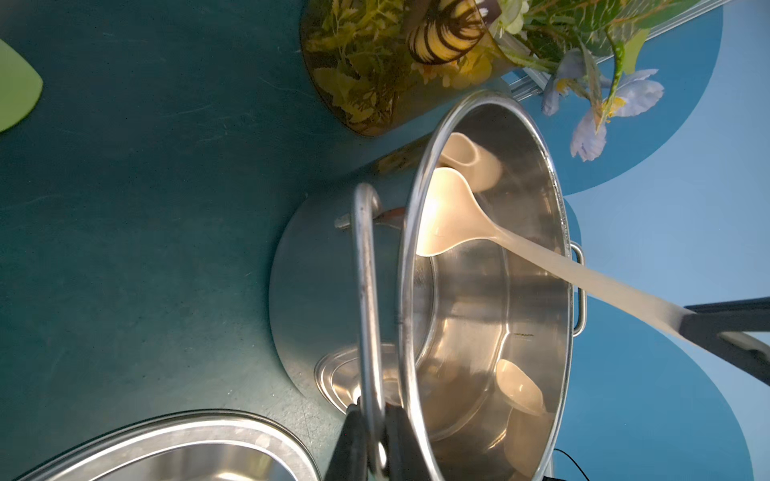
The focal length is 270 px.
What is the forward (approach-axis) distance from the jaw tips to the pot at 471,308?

20.7 cm

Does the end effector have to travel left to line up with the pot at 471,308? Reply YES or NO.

NO

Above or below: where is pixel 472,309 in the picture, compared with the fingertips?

above

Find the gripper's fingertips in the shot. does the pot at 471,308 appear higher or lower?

higher

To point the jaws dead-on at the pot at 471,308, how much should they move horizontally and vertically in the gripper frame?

right 11.3 cm, down 12.7 cm

